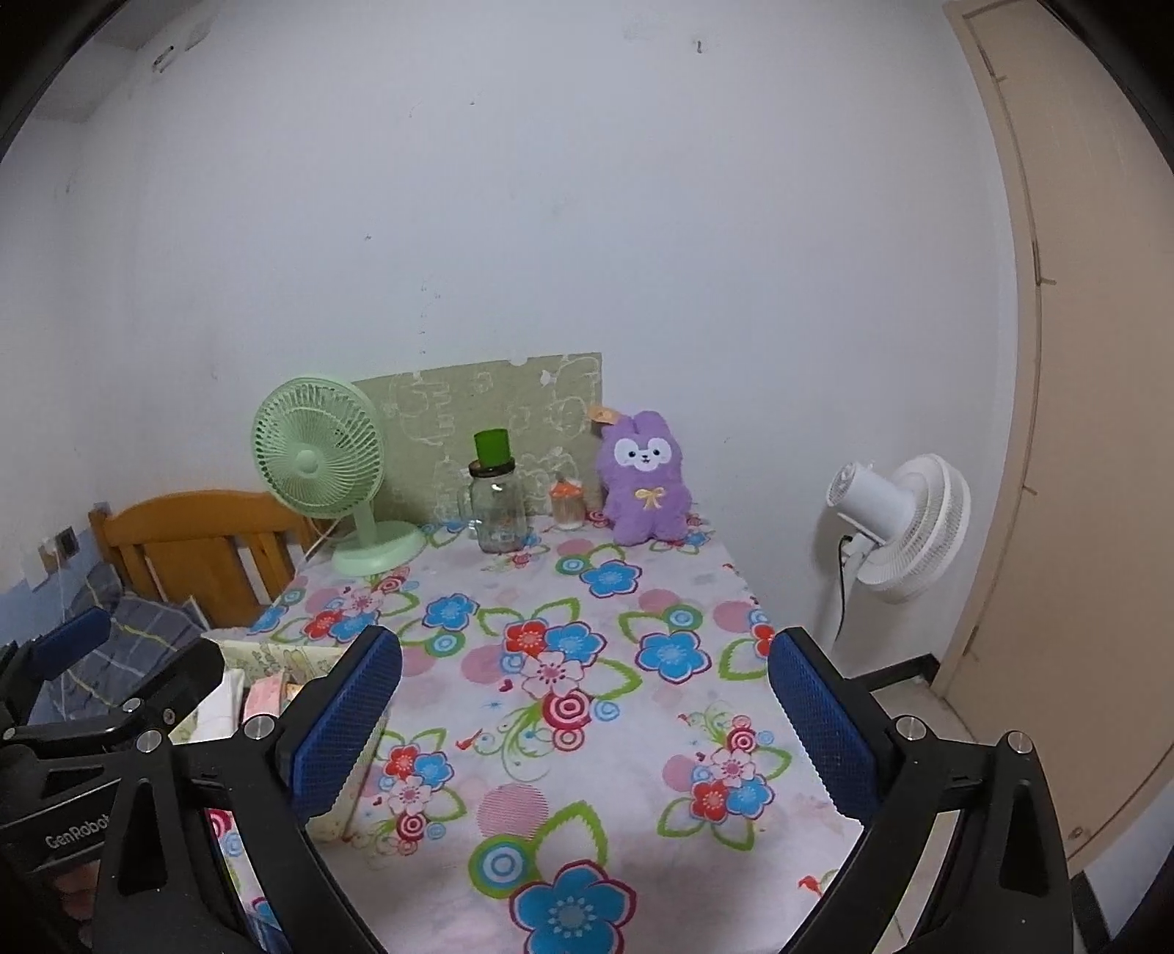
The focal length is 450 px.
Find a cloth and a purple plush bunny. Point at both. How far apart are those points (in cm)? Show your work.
Cloth: pixel (593, 773), depth ≈ 33.0 cm
Purple plush bunny: pixel (637, 461), depth ≈ 69.6 cm
Offset in the image plane ≈ 29.9 cm
Depth offset = 69.6 - 33.0 = 36.6 cm
Distance = √(offset in the image plane² + depth offset²) = √(29.9² + 36.6²) = 47.3 cm
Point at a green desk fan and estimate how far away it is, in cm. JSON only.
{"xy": [315, 432], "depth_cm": 52.8}
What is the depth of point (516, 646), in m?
0.492
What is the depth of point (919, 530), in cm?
60.4
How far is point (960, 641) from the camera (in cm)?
96.2
